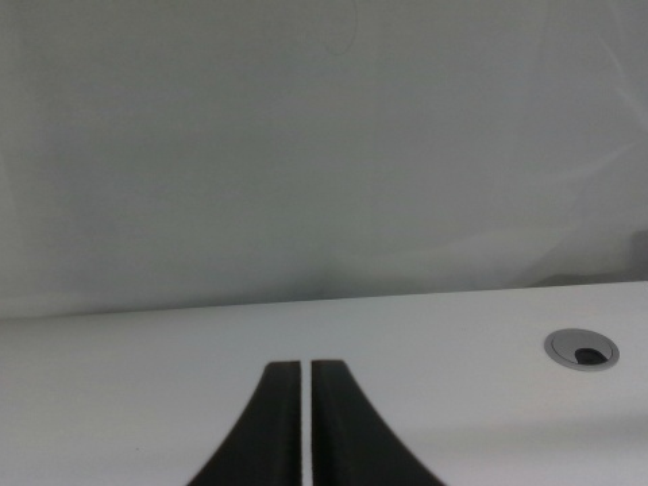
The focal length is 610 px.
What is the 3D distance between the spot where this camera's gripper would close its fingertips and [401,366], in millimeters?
407

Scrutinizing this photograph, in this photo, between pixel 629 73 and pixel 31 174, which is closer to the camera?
pixel 31 174

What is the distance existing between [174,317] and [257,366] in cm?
12.1

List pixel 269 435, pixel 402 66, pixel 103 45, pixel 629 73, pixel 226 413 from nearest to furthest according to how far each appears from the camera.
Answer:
pixel 269 435 < pixel 226 413 < pixel 103 45 < pixel 402 66 < pixel 629 73

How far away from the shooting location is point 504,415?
0.459m

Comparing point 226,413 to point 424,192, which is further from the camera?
point 424,192

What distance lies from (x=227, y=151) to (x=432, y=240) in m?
0.226

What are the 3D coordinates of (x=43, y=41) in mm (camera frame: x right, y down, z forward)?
(-235, -169, 499)

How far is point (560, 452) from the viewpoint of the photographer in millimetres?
425

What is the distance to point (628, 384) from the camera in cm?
48.6

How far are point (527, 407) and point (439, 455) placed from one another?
0.280ft

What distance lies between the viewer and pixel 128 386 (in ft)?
1.663

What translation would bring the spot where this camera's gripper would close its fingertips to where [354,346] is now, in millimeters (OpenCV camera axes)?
(28, 59, 424)

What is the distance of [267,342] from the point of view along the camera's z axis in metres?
0.553

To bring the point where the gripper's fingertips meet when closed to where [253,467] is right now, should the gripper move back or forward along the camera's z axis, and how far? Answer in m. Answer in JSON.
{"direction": "back", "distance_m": 0.040}

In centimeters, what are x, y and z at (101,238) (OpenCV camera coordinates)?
(-21.8, -0.5, 58.5)

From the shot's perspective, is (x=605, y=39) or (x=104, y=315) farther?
(x=104, y=315)

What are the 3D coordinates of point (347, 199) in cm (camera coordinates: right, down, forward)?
(2.3, -4.3, 59.8)

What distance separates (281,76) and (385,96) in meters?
0.096

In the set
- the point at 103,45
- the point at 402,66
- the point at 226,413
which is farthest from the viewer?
the point at 402,66

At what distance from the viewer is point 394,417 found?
1.506 ft

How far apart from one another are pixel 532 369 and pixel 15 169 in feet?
1.580

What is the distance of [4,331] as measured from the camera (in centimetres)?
58.6

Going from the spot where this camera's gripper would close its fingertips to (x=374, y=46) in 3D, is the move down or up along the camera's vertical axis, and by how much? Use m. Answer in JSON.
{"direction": "up", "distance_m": 0.203}

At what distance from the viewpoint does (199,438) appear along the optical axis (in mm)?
451

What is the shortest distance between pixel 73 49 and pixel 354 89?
9.62 inches

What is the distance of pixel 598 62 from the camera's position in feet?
1.879
